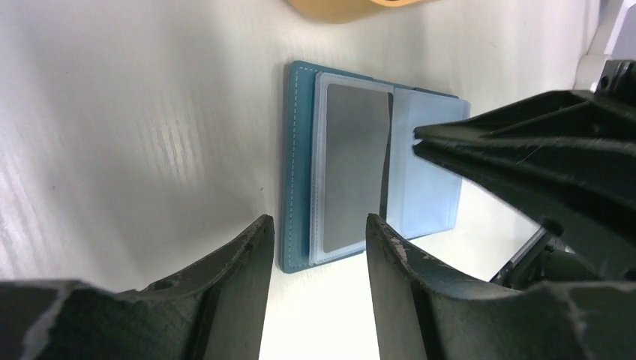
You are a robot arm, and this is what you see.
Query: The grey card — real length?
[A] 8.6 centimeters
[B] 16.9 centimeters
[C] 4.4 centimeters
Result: A
